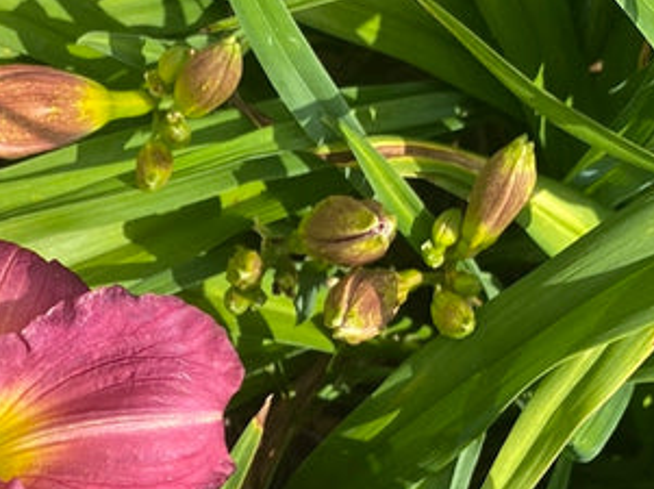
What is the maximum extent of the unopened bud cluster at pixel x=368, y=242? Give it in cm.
~7 centimeters.
